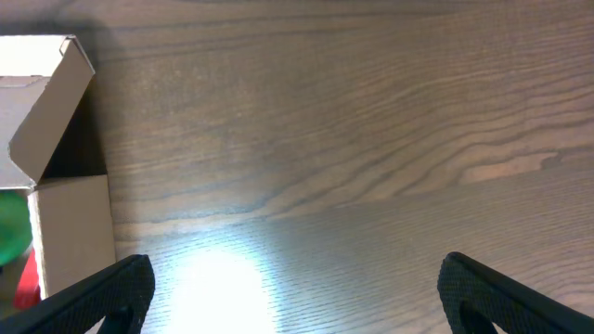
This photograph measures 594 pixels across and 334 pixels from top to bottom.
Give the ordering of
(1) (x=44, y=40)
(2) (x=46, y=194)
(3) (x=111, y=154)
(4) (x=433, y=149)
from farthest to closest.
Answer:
(4) (x=433, y=149)
(3) (x=111, y=154)
(1) (x=44, y=40)
(2) (x=46, y=194)

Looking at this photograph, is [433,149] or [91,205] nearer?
[91,205]

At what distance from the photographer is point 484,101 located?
1.127 feet

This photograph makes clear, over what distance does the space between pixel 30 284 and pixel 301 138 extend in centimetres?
30.2

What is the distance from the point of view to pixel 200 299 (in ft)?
1.120

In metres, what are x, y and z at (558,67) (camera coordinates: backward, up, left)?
(-0.346, 0.114, -0.306)

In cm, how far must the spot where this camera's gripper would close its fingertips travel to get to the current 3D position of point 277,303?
28.2

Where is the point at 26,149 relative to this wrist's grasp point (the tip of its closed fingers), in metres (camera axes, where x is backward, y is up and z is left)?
(-0.128, 0.047, 0.200)

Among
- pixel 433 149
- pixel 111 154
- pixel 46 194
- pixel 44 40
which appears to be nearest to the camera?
pixel 46 194

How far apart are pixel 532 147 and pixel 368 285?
253 millimetres

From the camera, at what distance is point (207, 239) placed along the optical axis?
13.23 inches

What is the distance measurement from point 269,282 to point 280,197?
100mm

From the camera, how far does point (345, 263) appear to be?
34.9 centimetres

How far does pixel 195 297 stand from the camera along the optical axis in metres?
0.341

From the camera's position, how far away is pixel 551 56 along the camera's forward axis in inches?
13.56

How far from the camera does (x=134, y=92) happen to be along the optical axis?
0.318 meters

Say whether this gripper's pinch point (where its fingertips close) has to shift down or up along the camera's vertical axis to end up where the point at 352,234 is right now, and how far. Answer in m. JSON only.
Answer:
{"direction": "down", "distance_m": 0.044}

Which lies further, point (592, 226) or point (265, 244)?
point (592, 226)

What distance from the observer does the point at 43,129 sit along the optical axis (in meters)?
0.239

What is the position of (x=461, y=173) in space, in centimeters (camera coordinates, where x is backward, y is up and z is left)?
(-34.9, -0.8, -19.5)

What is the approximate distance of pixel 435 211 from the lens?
1.150 feet

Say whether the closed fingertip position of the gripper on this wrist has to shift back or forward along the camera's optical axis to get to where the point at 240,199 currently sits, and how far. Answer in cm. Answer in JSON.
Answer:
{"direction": "forward", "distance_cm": 24.0}

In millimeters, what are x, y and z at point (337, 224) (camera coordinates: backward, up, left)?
(-344, -67, -49)

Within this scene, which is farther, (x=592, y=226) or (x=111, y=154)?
(x=592, y=226)

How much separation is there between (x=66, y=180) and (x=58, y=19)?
0.561ft

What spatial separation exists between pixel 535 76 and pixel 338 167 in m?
0.252

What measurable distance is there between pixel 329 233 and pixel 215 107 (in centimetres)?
18.9
